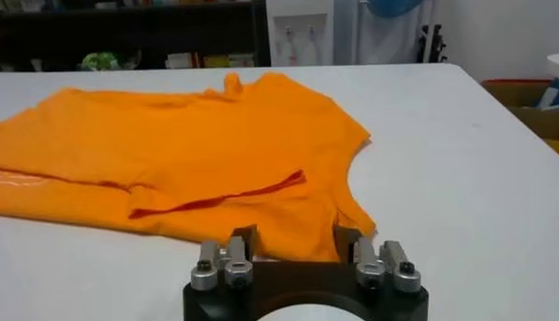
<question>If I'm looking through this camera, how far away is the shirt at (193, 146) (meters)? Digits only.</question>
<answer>0.366</answer>
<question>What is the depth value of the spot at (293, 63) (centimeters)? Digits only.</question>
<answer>149.3</answer>
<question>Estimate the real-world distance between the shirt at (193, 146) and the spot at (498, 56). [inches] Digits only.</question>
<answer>74.8</answer>
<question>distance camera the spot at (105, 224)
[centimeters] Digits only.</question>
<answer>26.0</answer>
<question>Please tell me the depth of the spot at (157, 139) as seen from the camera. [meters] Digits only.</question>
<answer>0.387</answer>
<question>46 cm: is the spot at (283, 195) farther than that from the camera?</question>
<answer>No</answer>
